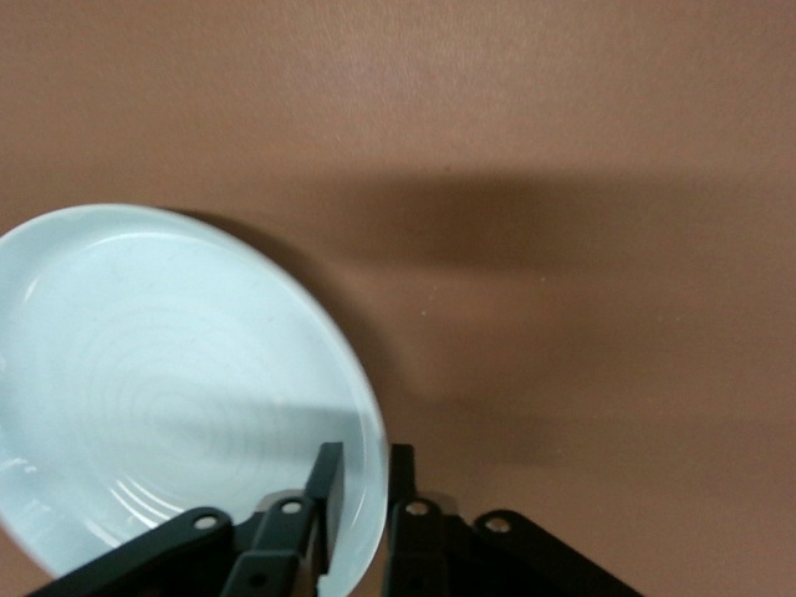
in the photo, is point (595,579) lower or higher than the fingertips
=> lower
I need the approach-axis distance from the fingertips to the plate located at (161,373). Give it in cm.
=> 1.8 cm
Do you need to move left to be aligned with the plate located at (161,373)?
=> yes
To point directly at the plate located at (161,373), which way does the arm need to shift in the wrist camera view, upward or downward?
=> up
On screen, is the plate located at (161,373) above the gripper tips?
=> yes
